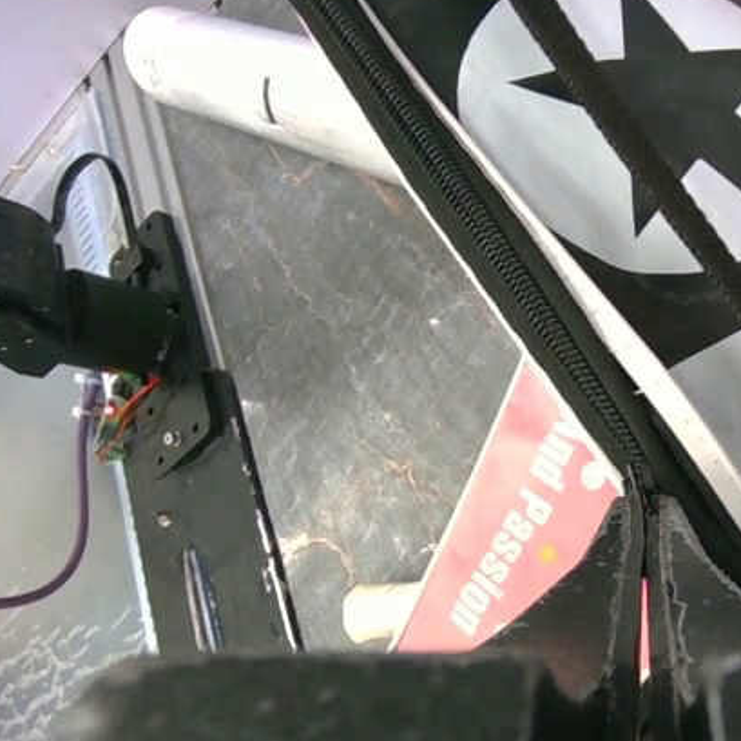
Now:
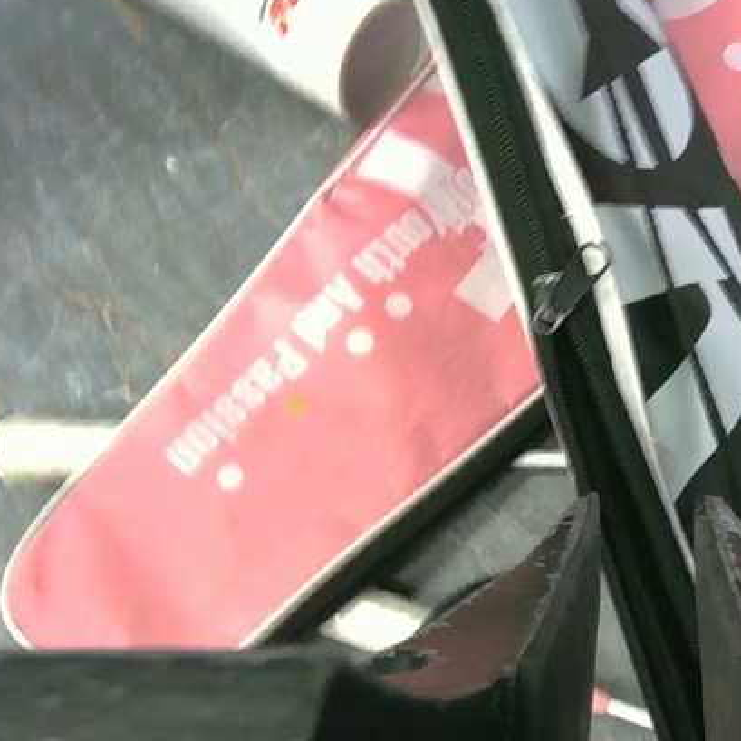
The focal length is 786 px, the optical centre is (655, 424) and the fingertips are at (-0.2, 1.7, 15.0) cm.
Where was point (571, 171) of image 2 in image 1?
[635, 345]
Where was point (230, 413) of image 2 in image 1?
[495, 571]
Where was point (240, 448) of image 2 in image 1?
[507, 604]
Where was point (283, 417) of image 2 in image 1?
[538, 567]
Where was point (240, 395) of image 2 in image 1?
[500, 551]
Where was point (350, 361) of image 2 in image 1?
[587, 497]
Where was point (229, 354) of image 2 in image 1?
[485, 509]
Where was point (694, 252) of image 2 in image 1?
out of view
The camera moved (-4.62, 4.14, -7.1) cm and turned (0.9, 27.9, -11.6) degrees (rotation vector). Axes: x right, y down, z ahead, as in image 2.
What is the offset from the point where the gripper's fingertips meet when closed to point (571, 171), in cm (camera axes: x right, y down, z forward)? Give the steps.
Match in image 1: (635, 345)
Lens distortion: small
Corrected for the turn = (635, 345) rotated by (-0.9, -27.9, 11.6) degrees = (235, 302)
Parallax in x = 235 − 571 = -336 px
Pixels from centre = 235 − 655 = -420 px
Depth = (focal length × move right − pixels from centre × move ahead) / parallax = (786 × (-4.62) − (-420) × (-7.1)) / (-336) = (-3631.32 − 2982) / (-336) = -6613.32 / (-336) = 19.7 cm
Right of the camera = (x − centre x) × depth / focal length = (571 − 655) × 19.7 / 786 = -2.1 cm
Down from the camera = (y − centre y) × depth / focal length = (171 − 424) × 19.7 / 786 = -6.3 cm
Offset = (right, down, depth) − fingertips = (-2.1, -6.3, 19.7) − (-0.2, 1.7, 15.0) = (-1.9, -8.0, 4.7) cm
Between the fingers? no
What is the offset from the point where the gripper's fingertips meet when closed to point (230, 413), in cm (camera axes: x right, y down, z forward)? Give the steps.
Match in image 1: (495, 571)
Lens distortion: small
Corrected for the turn = (495, 571) rotated by (-0.9, -27.9, 11.6) degrees = (-30, 535)
Parallax in x = -30 − 230 = -260 px
Pixels from centre = -30 − 655 = -685 px
Depth = (focal length × move right − pixels from centre × move ahead) / parallax = (786 × (-4.62) − (-685) × (-7.1)) / (-260) = (-3631.32 − 4863.5) / (-260) = -8494.82 / (-260) = 32.7 cm
Right of the camera = (x − centre x) × depth / focal length = (230 − 655) × 32.7 / 786 = -17.7 cm
Down from the camera = (y − centre y) × depth / focal length = (413 − 424) × 32.7 / 786 = -0.5 cm
Offset = (right, down, depth) − fingertips = (-17.7, -0.5, 32.7) − (-0.2, 1.7, 15.0) = (-17.5, -2.2, 17.7) cm
Between the fingers? no
